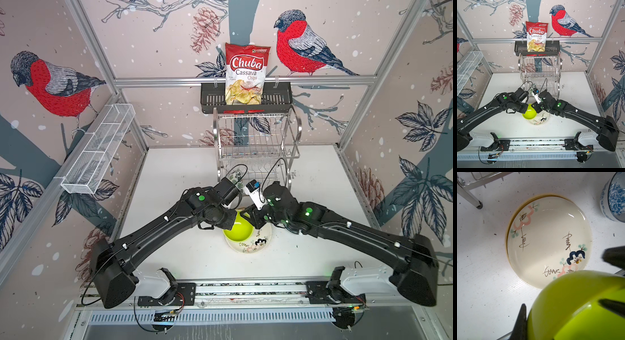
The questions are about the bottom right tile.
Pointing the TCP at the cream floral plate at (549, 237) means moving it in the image up.
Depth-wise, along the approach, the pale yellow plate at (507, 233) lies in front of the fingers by 13.7 cm.
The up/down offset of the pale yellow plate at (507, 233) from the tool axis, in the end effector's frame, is 3.5 cm up.
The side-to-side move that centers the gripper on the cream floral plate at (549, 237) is 4.9 cm right.
